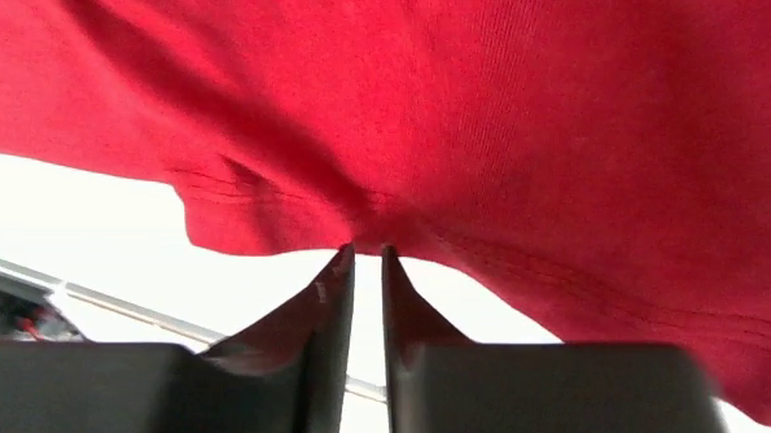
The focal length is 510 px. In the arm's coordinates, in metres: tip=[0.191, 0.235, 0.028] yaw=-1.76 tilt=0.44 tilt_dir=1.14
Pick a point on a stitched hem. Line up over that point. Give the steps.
Stitched hem: at (506, 253)
Where the gripper would land: (384, 229)
Error right in the picture ~ 0.037 m
Error up in the picture ~ 0.005 m, after correcting for the viewing angle (in raw pixels, the point is below the landing spot)
Picture right, in the arm's axes = (cos(yaw), sin(yaw)) = (cos(-1.76), sin(-1.76)) = (-0.188, -0.982)
Picture up, in the arm's axes = (-sin(yaw), cos(yaw)) = (0.982, -0.188)
Move = error right * picture right + error up * picture up = 0.037 * (-0.188, -0.982) + 0.005 * (0.982, -0.188) = (-0.002, -0.037) m
Goal = tip + move = (0.191, 0.235) + (-0.002, -0.037) = (0.189, 0.198) m
Distance to move = sqrt((-0.002)**2 + (-0.037)**2) = 0.037 m
Lined up before moving (within 0.02 m)? 0.037 >= 0.02, so no
